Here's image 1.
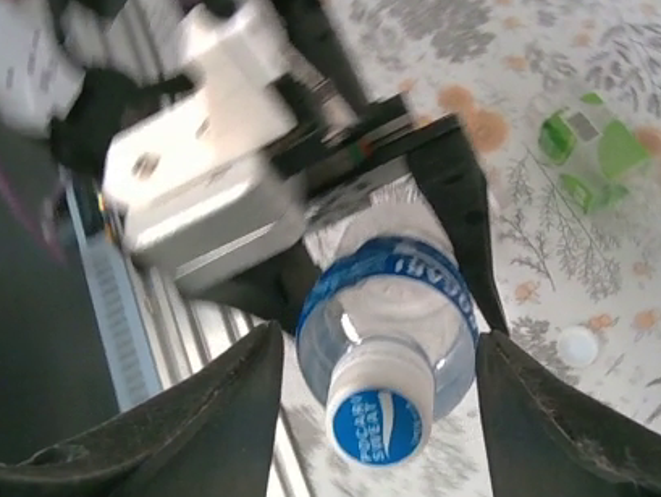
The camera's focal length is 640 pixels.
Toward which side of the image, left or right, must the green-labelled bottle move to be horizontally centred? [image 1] left
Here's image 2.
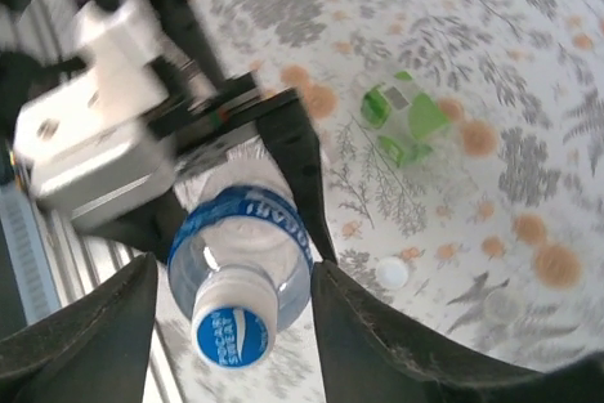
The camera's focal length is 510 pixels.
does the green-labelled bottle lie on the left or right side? right
